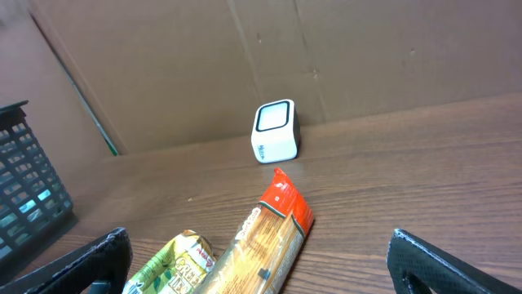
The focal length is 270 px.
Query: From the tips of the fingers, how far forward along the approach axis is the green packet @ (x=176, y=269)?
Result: Approximately 6.0 in.
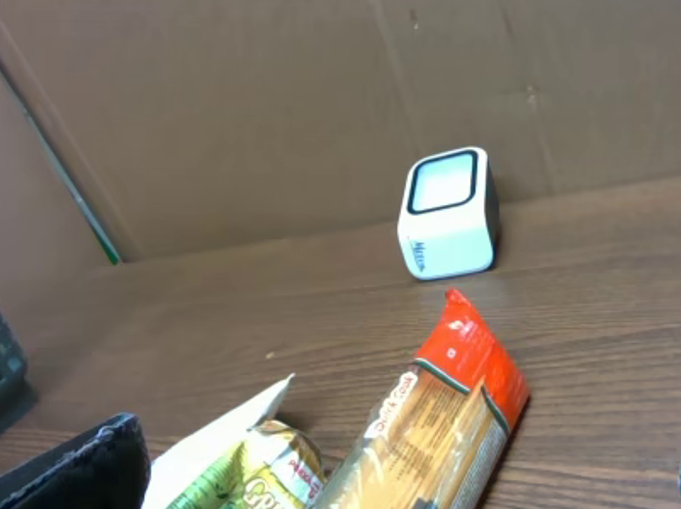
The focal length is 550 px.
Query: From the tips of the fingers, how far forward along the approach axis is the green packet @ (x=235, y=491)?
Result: Approximately 6.1 in.
